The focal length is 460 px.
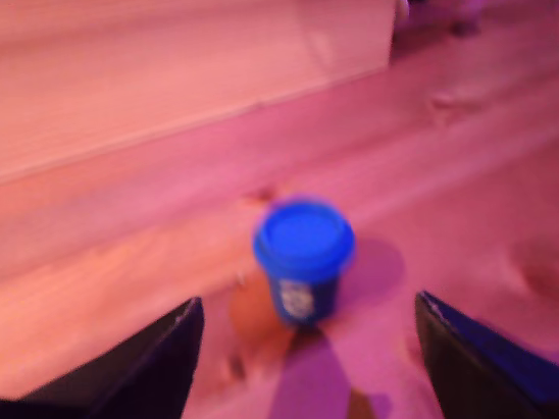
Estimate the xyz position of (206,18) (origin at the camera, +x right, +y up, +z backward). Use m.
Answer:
(-0.040, 0.104, -0.253)

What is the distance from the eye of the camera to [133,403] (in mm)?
87

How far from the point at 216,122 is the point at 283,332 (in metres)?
0.156

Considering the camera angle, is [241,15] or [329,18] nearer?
[241,15]

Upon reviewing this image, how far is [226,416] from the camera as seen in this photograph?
0.496 ft

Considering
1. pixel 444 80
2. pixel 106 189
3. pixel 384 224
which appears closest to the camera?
pixel 384 224

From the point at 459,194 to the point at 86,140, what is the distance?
0.666ft

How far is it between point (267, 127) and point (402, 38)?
0.170 metres

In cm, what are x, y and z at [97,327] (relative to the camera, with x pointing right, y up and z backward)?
(-6.9, -4.5, -17.8)

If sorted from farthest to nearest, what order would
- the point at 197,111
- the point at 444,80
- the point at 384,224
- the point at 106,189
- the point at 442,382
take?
the point at 444,80
the point at 197,111
the point at 106,189
the point at 384,224
the point at 442,382

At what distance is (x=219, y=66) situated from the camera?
27.4cm

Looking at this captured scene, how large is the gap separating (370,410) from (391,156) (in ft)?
0.474

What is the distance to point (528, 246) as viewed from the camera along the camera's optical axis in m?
0.201

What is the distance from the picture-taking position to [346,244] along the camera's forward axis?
0.155 m

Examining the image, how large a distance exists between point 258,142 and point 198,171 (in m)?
0.042

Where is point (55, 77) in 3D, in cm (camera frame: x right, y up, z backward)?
(-11.2, 6.6, -23.4)

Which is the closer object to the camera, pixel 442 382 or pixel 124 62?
pixel 442 382

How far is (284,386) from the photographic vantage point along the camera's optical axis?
15.8cm

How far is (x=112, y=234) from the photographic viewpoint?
0.215 meters

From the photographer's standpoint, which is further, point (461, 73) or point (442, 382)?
point (461, 73)

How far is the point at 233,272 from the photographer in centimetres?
19.6

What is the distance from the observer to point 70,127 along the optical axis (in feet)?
0.828

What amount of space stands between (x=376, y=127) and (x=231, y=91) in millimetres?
93
